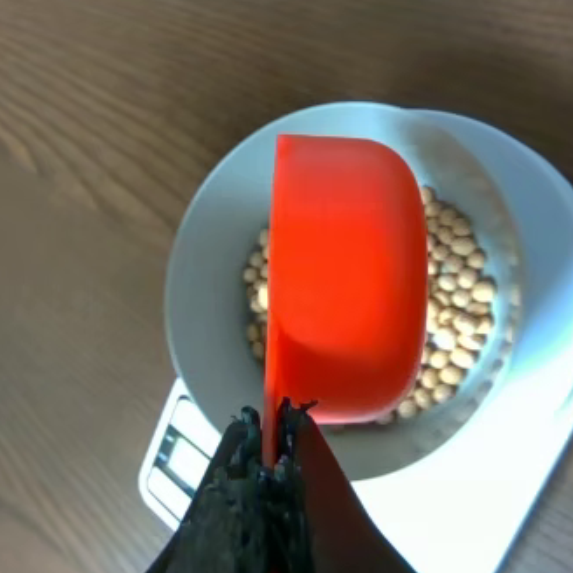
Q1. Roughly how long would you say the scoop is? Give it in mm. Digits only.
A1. 62

